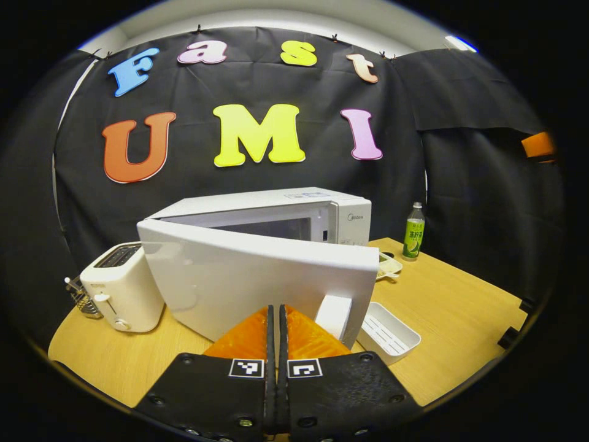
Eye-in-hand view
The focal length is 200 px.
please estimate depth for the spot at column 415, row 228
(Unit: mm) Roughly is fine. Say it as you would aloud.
five hundred seven millimetres
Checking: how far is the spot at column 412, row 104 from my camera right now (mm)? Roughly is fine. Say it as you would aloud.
seven hundred two millimetres
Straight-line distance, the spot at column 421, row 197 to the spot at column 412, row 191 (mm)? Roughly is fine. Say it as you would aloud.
eighty-one millimetres
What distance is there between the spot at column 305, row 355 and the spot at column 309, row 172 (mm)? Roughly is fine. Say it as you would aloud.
seven hundred thirty-three millimetres
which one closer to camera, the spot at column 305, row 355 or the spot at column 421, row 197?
the spot at column 305, row 355
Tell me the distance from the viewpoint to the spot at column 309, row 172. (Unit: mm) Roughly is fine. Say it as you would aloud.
seven hundred forty-six millimetres
